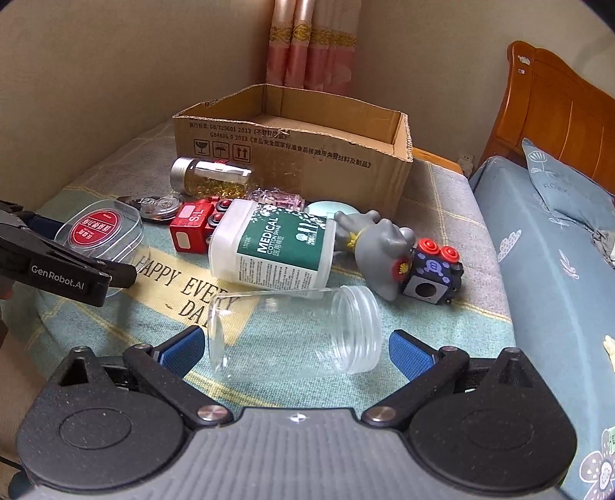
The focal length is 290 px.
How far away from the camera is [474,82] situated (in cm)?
96.2

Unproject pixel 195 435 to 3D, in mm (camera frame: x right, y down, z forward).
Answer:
(-22, 35, 49)

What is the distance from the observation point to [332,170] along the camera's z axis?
10.23 inches

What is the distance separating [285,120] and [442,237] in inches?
12.95

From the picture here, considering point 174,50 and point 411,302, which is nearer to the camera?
point 411,302

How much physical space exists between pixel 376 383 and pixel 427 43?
1.435 m

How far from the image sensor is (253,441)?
4.8 centimetres

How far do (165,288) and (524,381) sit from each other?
0.225 meters

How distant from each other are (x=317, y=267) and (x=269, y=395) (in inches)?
3.40

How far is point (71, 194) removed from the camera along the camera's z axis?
0.915 feet

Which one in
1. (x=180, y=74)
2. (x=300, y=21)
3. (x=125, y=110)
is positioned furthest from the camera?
(x=300, y=21)

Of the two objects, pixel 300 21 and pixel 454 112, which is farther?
pixel 454 112

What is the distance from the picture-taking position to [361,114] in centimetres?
42.6

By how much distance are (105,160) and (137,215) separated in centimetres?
25.2

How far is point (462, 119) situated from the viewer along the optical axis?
1109mm

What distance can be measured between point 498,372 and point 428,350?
3.4 cm

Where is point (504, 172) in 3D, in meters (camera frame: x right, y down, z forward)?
(0.793, -0.351, 0.859)

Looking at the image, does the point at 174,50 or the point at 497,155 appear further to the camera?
the point at 497,155

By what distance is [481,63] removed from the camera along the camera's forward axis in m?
0.882

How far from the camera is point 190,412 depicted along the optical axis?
0.185 feet

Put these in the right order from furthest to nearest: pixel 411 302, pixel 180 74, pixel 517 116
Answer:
1. pixel 517 116
2. pixel 180 74
3. pixel 411 302

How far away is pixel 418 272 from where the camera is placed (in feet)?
0.681

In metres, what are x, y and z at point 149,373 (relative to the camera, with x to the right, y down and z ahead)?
(-0.043, 0.032, 0.071)
